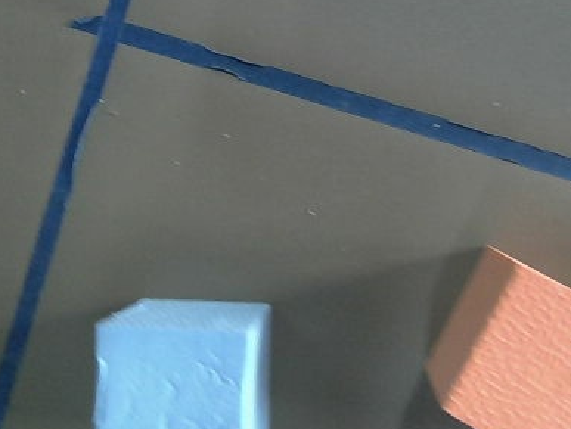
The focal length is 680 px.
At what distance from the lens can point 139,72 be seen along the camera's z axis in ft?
1.022

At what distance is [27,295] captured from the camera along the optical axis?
0.324 meters

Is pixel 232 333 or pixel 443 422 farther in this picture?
pixel 443 422

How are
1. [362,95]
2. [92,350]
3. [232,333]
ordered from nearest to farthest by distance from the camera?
[232,333] → [362,95] → [92,350]

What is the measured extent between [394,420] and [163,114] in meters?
0.173

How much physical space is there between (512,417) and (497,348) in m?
0.025

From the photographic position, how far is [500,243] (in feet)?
0.971

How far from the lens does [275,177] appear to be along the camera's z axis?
1.007 feet

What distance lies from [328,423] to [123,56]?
19.1cm

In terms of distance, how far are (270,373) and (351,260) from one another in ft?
0.207

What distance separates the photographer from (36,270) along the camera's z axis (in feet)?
1.058

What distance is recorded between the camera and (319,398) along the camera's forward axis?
1.016 ft

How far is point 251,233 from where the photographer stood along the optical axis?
31.0 cm

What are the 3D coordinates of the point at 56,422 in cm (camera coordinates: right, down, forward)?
(-10.6, 9.6, 32.5)

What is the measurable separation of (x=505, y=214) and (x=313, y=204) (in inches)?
3.30

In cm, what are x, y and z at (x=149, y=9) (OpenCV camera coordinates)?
(-6.2, -9.4, 30.9)

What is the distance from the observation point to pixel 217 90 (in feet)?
1.010

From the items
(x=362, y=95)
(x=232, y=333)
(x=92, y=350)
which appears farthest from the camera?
(x=92, y=350)

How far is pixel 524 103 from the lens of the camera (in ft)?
0.957

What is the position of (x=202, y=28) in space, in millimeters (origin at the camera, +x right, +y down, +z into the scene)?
(-38, -85, 307)

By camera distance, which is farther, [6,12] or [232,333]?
[6,12]

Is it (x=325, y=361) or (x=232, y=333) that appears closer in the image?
(x=232, y=333)

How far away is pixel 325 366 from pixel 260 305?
0.131ft
